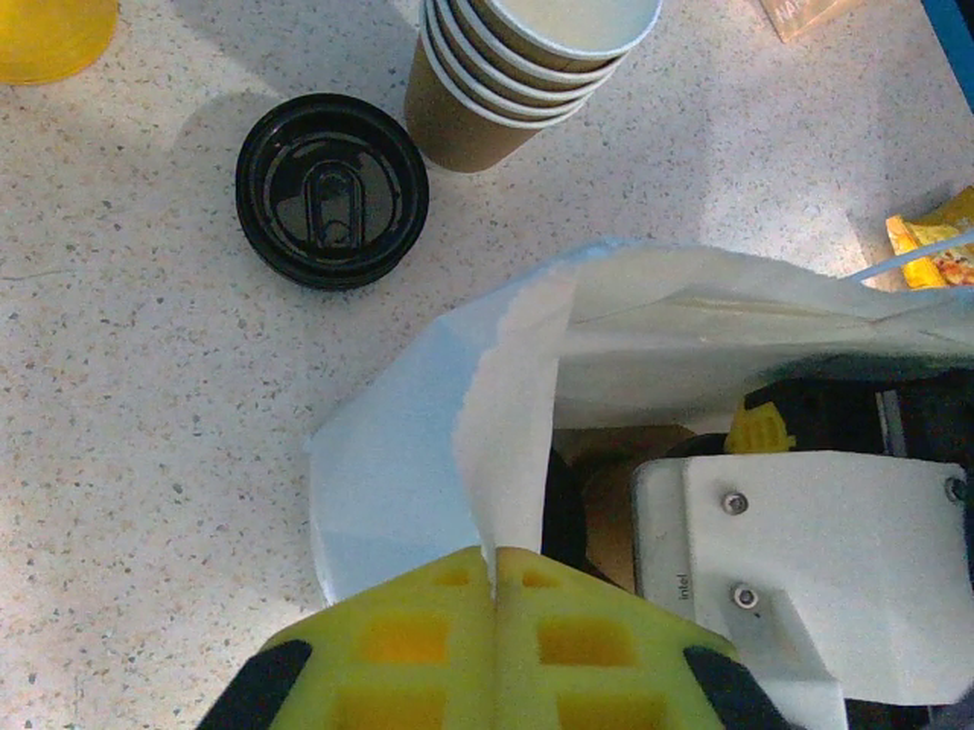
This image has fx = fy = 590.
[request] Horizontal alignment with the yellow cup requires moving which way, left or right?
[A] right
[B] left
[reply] B
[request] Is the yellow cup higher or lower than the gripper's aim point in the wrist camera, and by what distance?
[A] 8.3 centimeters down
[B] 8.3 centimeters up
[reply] B
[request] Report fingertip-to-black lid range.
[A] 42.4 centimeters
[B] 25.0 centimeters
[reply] B
